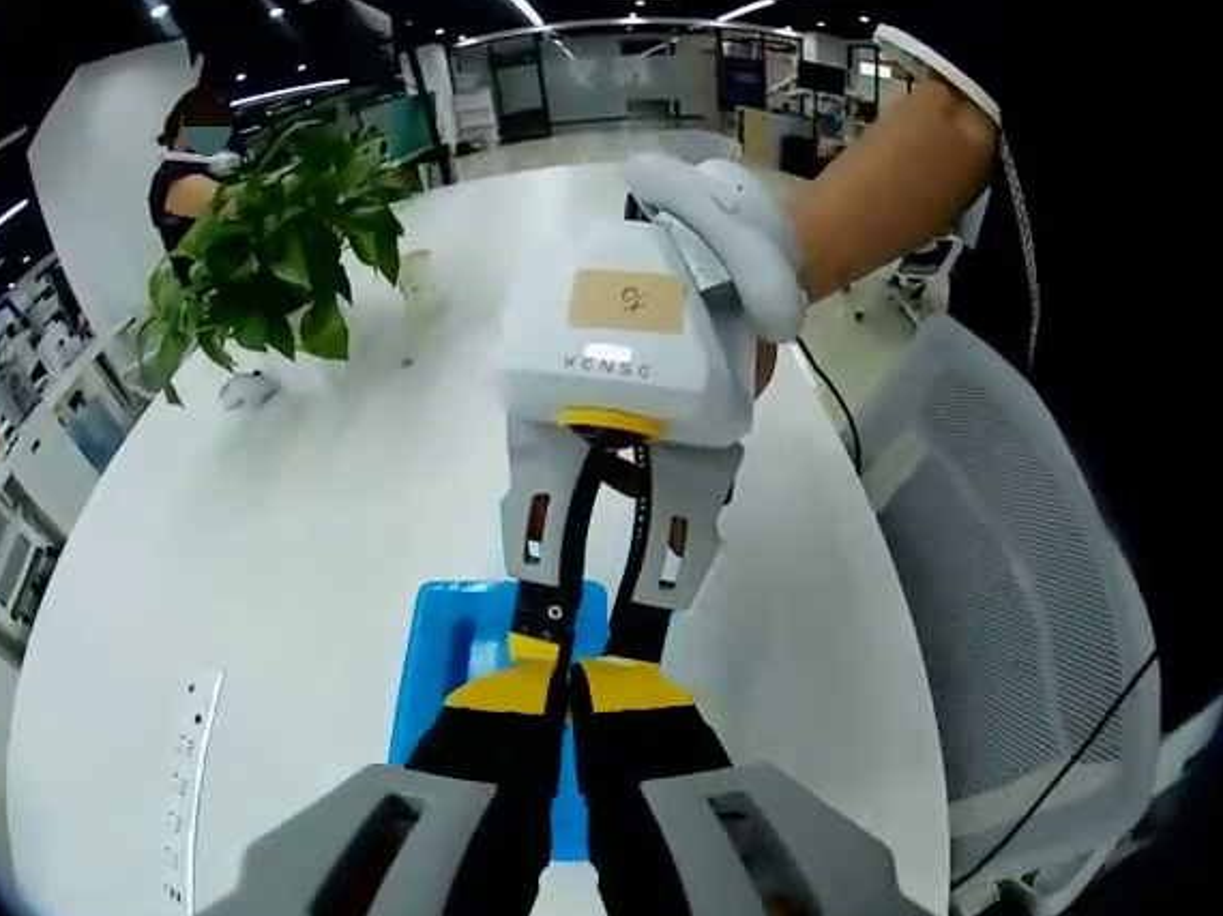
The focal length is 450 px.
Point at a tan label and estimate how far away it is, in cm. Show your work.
Position in the image: (610, 299)
Opposite edges: (572, 297), (684, 305)
Size in pixels = √((684 − 572)² + (305 − 297)²) = 112 px
Actual size ≈ 2.5 cm
Distance = focal length × actual size / size in pixels = 450 × 2.5 / 112 = 10.0 cm
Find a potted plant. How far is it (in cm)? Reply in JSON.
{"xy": [252, 277], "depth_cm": 35.9}
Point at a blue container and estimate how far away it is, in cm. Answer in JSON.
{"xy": [458, 638], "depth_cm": 29.9}
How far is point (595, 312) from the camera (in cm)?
9.7
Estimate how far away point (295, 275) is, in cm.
34.3
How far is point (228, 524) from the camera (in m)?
0.41
